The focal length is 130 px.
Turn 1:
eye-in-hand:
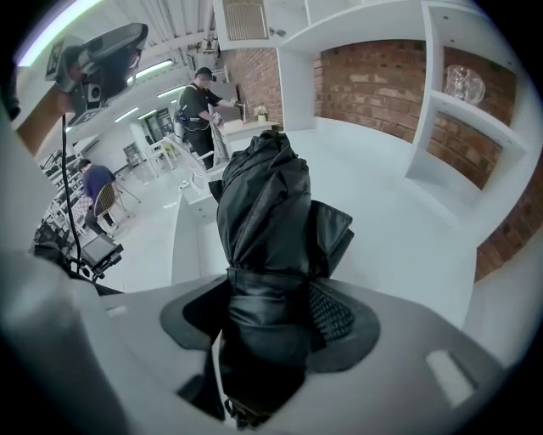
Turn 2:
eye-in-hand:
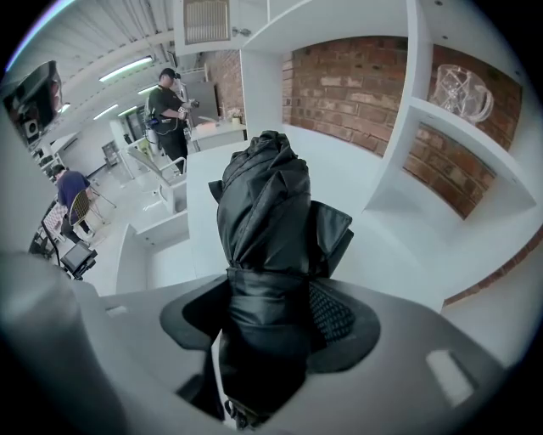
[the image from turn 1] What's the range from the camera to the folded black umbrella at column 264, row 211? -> 91 millimeters
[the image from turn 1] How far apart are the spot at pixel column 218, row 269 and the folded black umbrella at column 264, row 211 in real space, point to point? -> 292 millimeters
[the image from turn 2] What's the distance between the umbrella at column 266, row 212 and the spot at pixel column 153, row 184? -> 3148 millimeters
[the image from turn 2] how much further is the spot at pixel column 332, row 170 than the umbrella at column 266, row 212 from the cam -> 348 millimeters
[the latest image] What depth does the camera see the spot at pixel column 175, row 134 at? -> 1348 millimeters
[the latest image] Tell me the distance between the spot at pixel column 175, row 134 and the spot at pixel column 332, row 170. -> 1982 millimeters
